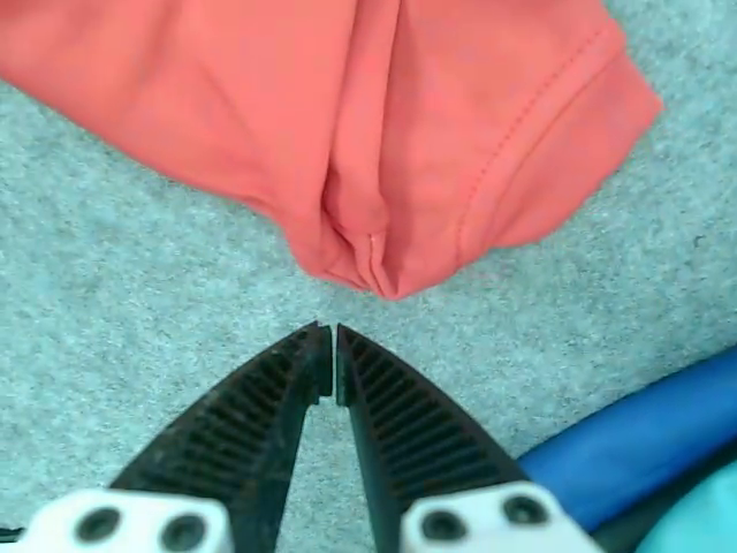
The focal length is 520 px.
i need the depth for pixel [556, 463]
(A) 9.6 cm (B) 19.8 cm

B

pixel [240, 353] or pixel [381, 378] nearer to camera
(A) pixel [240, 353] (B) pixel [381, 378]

B

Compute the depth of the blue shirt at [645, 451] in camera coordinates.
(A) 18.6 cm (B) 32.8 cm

A

